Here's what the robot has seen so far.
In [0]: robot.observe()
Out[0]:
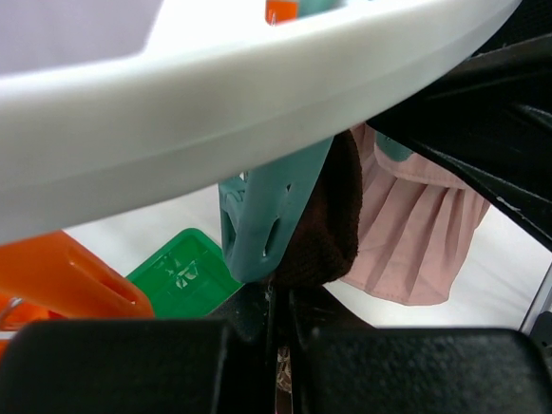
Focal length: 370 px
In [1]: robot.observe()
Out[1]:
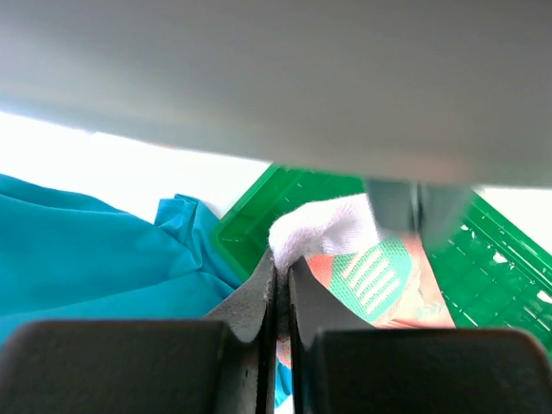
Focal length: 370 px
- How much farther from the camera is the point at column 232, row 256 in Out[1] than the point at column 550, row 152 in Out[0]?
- 14.6 inches
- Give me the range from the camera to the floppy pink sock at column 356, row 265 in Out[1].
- 6.7 inches
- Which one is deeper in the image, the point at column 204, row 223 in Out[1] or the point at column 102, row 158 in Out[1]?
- the point at column 102, row 158 in Out[1]
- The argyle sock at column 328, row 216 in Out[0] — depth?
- 4.0 inches
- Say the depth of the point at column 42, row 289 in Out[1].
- 12.0 inches
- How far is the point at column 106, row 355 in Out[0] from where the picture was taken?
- 1.3 inches
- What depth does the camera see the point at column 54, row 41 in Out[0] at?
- 21.7 inches
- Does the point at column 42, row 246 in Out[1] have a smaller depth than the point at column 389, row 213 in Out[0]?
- no
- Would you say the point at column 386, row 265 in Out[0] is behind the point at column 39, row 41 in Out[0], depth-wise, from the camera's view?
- no
